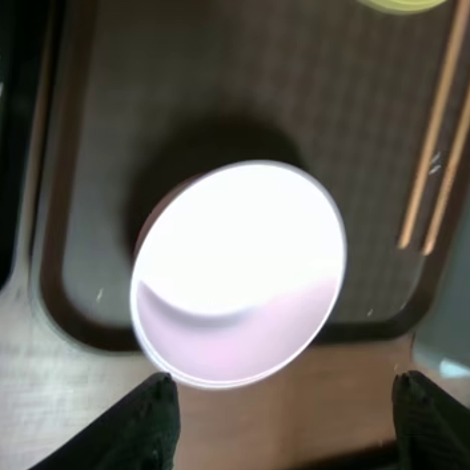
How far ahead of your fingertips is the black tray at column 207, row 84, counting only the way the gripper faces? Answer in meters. 0.171
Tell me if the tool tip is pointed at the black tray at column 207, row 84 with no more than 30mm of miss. no
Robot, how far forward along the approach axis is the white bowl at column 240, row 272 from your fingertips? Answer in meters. 0.158
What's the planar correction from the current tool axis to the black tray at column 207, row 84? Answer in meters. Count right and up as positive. -0.040, 0.046
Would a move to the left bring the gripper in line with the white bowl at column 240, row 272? yes
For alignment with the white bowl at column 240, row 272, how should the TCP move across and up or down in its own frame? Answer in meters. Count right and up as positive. -0.026, -0.061
